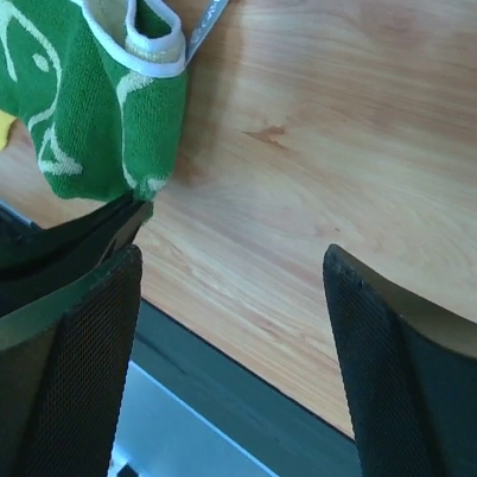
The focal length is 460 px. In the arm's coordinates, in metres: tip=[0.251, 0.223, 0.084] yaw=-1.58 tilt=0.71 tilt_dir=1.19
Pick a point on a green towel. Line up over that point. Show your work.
Green towel: pixel (50, 32)
Going straight down, the gripper lands at: (338, 161)
Gap right in the image ~ -0.159 m
Gap up in the image ~ 0.031 m
Image right, in the arm's axes = (cos(yaw), sin(yaw)) = (cos(-1.58), sin(-1.58)) = (-0.009, -1.000)
Image up, in the arm's axes = (-sin(yaw), cos(yaw)) = (1.000, -0.009)
Move = gap right * image right + gap up * image up = -0.159 * (-0.009, -1.000) + 0.031 * (1.000, -0.009) = (0.032, 0.159) m
New position = tip + move = (0.251, 0.223) + (0.032, 0.159) = (0.283, 0.382) m
Distance to move = sqrt(0.032**2 + 0.159**2) = 0.162 m
Lined up before the move (within 0.02 m)? 0.162 >= 0.02, so no
